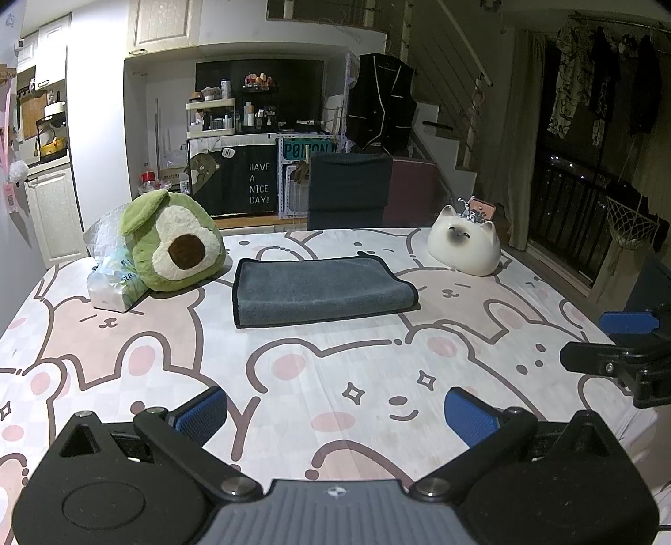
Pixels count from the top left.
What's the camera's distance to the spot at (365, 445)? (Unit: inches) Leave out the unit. 12.5
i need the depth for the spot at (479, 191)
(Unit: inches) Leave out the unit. 118.9
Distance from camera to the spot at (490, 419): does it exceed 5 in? no
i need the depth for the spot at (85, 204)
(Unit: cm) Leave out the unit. 177.8
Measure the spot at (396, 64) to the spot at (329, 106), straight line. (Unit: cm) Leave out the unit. 60.3
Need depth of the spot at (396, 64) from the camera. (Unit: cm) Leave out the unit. 188.6
